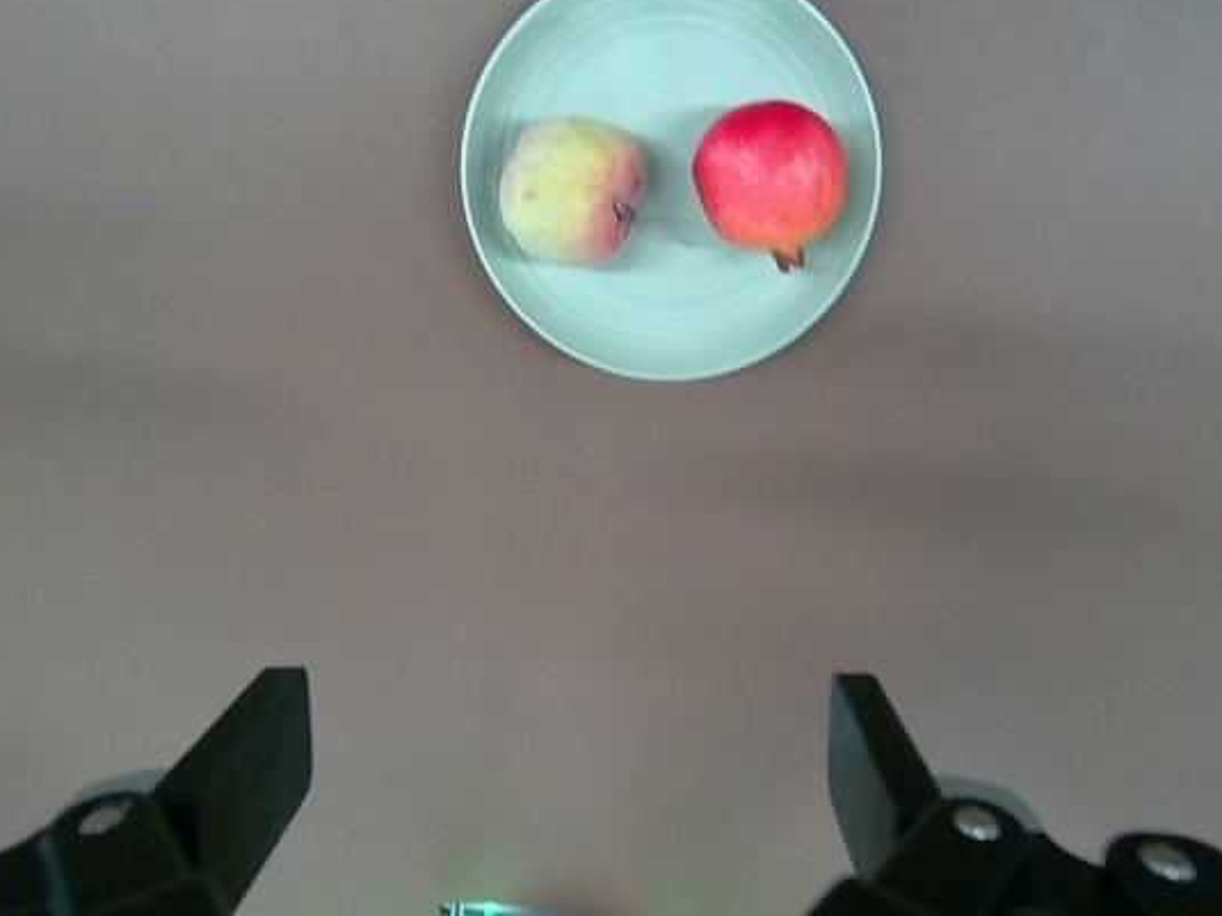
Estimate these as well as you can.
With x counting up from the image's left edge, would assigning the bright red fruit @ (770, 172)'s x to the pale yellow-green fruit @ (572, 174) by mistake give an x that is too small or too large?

too large

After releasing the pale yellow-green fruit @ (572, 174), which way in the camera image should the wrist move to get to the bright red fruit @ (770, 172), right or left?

right

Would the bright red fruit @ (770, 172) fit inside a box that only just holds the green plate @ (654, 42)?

yes

